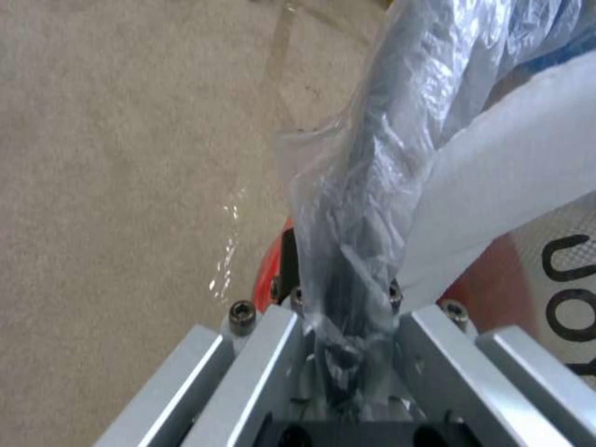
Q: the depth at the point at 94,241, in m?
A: 0.417
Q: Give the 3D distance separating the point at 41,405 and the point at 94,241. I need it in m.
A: 0.158
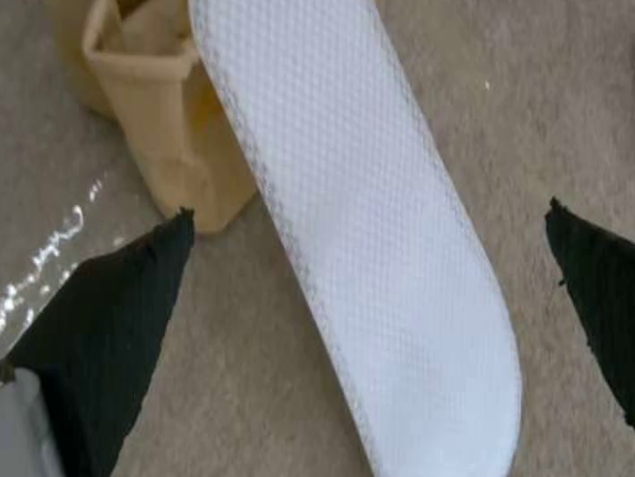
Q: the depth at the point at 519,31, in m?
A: 0.339
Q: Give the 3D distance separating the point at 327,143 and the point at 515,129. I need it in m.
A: 0.191
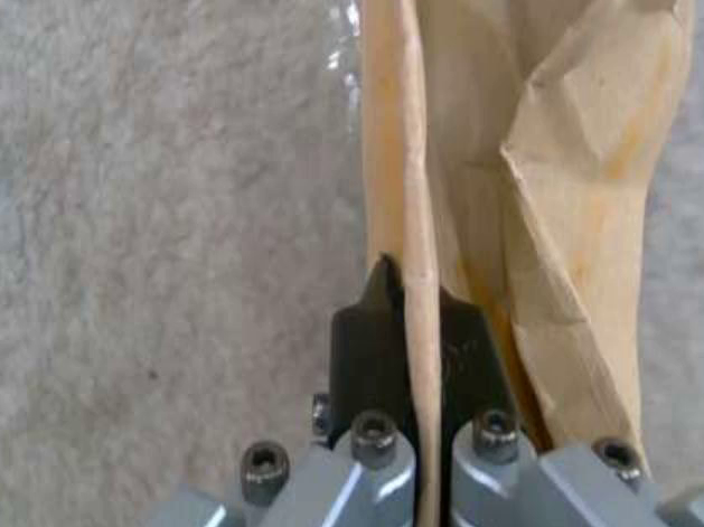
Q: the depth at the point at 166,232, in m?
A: 0.176
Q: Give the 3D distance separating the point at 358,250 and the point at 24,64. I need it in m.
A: 0.120
